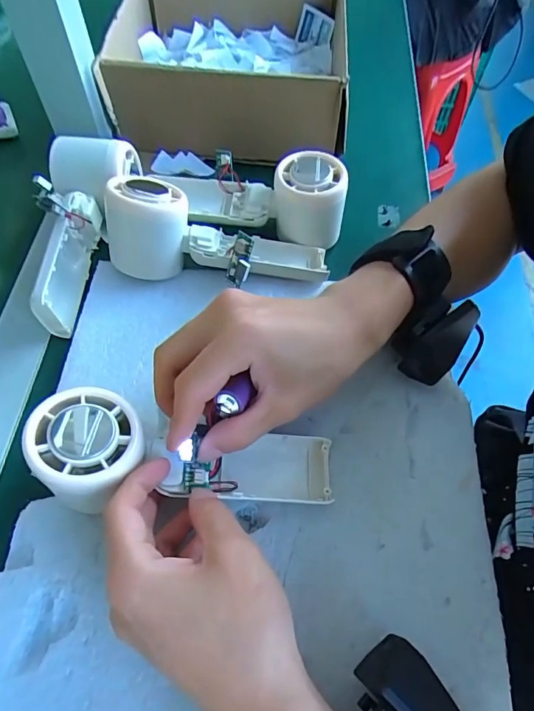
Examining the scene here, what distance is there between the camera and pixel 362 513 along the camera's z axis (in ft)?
0.802

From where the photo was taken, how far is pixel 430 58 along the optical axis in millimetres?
1228

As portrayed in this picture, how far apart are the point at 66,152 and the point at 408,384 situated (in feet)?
1.018

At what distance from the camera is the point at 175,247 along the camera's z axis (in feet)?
1.089

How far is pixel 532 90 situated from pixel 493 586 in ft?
8.864

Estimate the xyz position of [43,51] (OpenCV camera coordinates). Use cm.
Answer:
(-16.5, -21.7, 37.5)

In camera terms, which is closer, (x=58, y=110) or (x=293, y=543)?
(x=293, y=543)

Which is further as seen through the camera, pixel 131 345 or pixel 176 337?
pixel 131 345

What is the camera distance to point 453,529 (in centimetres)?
23.7

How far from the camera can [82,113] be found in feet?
1.350

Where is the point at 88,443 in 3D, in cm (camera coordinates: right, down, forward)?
(-8.9, 4.8, 21.1)

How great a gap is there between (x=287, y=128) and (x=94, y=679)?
43.5 centimetres

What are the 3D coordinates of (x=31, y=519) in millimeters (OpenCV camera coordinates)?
(-137, 99, 239)

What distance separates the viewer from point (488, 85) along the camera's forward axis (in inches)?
55.50

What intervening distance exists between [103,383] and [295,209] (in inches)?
7.55

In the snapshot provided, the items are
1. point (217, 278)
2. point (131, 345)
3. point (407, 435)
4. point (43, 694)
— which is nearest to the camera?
point (43, 694)

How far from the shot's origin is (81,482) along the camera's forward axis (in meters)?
0.201

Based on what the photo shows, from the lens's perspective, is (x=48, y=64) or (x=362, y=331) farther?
(x=48, y=64)

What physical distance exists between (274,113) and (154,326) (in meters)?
0.219

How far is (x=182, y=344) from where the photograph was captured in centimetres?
22.8

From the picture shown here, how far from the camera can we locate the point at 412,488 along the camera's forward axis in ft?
0.830

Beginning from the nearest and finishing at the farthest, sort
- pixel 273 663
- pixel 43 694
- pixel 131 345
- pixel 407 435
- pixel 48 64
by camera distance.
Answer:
1. pixel 273 663
2. pixel 43 694
3. pixel 407 435
4. pixel 131 345
5. pixel 48 64

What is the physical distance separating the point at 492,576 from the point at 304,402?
152 mm
